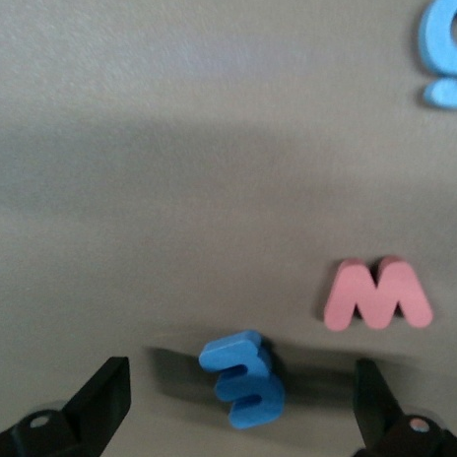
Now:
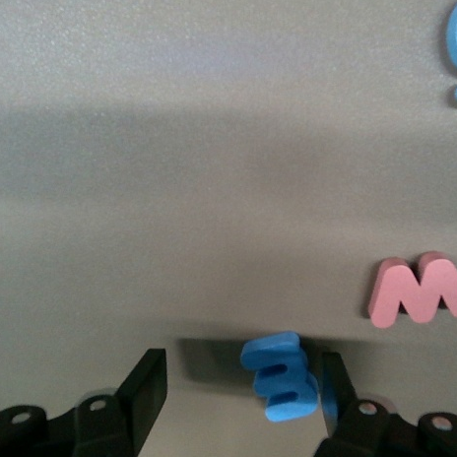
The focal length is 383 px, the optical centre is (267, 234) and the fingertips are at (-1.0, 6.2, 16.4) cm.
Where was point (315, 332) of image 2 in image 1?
[273, 332]
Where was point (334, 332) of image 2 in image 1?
[289, 333]
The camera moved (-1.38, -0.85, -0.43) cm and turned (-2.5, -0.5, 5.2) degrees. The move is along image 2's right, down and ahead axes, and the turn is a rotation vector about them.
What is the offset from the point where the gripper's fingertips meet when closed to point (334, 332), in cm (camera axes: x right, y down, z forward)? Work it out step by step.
Same point in image 1: (289, 333)
Lens distortion: small
With the camera's turn undone = (289, 333) rotated by (2.5, 0.5, -5.2) degrees = (300, 313)
Shift in x = 300 - 334 = -34 px
Pixels from centre = 300 - 267 = 33 px
Depth = (focal length * move right - pixels from centre * move ahead) / shift = (383 * (-1.38) - 33 * (-0.43)) / (-34) = (-528.54 - (-14.19)) / (-34) = -514.35 / (-34) = 15.1 cm
Right of the camera = (x - centre x) * depth / focal length = (334 - 267) * 15.1 / 383 = 2.6 cm
Down from the camera = (y - centre y) * depth / focal length = (332 - 234) * 15.1 / 383 = 3.9 cm
From the fingertips = (right, down, depth) - fingertips = (2.6, 3.9, 15.1) - (-1.0, 6.2, 16.4) = (3.6, -2.3, -1.3) cm
Would closing now pinch that exact spot? no
